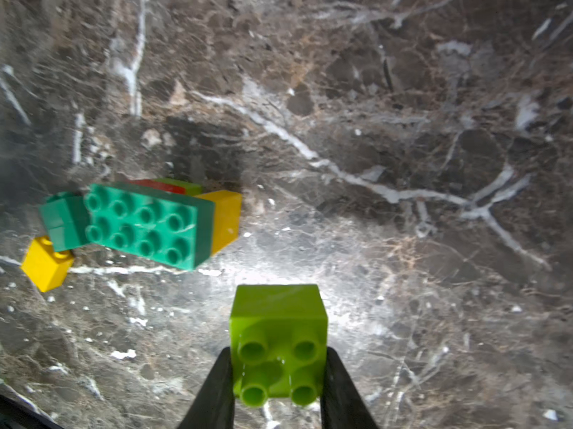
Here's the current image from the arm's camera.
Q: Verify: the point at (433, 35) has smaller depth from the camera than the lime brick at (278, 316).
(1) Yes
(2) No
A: 2
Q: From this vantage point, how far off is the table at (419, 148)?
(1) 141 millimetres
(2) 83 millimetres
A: 1
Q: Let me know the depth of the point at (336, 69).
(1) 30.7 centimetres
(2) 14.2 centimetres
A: 2
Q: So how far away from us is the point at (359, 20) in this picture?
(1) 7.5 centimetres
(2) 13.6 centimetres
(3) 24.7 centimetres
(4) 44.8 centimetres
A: 2
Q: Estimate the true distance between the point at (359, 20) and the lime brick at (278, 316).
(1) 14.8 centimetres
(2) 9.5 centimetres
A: 1
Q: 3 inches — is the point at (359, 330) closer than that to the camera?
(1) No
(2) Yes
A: 1
